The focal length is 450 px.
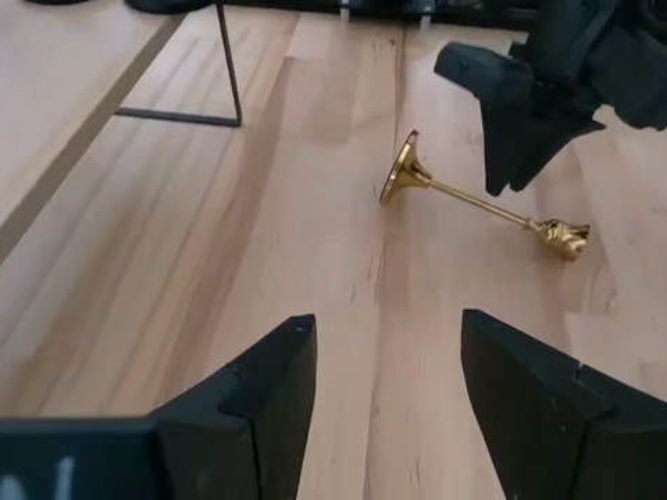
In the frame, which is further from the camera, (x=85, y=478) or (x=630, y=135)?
(x=630, y=135)

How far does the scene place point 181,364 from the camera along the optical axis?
299 millimetres

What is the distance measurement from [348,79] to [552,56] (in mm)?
273

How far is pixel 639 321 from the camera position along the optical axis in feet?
1.058

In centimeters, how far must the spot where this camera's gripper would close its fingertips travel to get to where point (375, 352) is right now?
20.4

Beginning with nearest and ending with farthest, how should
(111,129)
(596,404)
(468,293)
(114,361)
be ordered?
(596,404) → (114,361) → (468,293) → (111,129)

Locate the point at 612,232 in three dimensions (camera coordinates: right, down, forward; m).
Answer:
(0.240, -0.015, 0.376)

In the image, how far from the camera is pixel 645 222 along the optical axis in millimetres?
383

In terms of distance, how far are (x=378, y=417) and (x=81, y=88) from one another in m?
0.253

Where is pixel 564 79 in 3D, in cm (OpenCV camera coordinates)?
(14.6, -10.7, 27.6)

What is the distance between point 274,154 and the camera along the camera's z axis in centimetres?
42.9

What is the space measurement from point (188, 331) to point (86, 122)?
0.489ft

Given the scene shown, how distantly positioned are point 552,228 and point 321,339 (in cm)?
20.2

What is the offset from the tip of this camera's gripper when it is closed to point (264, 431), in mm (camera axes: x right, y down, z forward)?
(-24, 6, -45)

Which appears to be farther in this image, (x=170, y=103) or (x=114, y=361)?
(x=170, y=103)

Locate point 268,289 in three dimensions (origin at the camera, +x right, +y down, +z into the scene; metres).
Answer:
(-0.047, 0.029, 0.337)

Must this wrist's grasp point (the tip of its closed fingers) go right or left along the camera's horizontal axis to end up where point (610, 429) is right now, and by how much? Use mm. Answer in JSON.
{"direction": "right", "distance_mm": 20}

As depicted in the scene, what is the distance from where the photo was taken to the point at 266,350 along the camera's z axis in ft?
0.272

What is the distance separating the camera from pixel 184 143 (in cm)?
43.7

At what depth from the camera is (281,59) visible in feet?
1.748

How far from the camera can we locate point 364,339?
31.2 cm

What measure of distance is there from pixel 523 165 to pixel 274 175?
0.692 ft

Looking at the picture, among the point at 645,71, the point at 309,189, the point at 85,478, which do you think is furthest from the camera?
the point at 309,189

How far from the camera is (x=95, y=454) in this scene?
0.035m

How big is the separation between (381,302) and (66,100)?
229 mm

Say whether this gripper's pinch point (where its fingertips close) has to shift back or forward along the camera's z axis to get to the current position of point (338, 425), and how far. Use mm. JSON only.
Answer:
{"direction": "forward", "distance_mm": 167}

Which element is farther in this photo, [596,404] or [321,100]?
[321,100]
